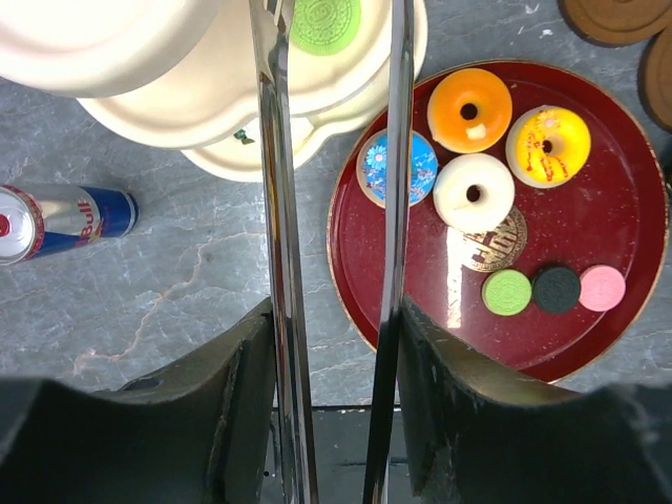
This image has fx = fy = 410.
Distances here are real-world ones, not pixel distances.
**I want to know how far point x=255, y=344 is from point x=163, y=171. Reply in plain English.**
Roughly 0.336 meters in a straight line.

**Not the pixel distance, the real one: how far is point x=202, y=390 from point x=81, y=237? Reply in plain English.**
It comes to 0.303 meters.

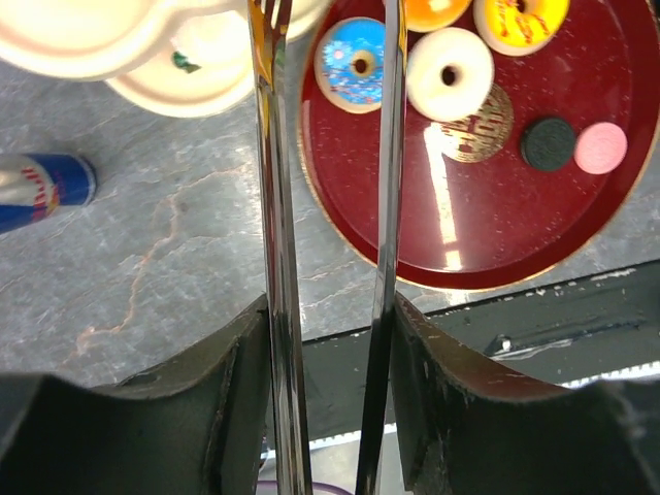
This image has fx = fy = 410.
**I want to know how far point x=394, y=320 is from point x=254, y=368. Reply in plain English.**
Roughly 0.045 meters in a straight line.

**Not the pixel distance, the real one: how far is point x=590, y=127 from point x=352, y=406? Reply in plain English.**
It comes to 0.352 meters.

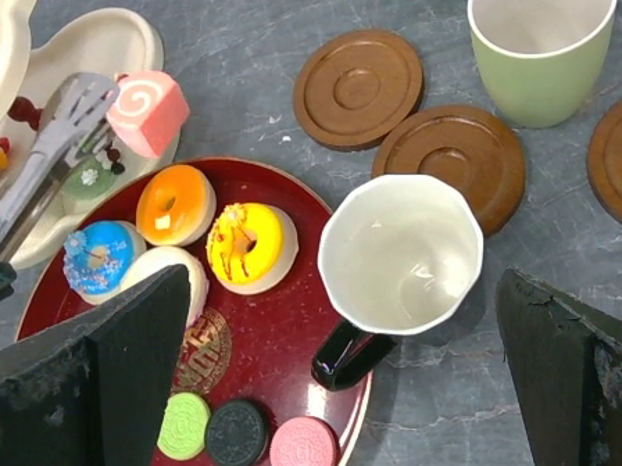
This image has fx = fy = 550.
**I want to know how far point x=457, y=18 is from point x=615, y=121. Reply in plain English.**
Roughly 0.156 meters in a straight line.

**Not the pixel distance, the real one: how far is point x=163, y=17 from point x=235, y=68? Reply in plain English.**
It comes to 0.126 meters.

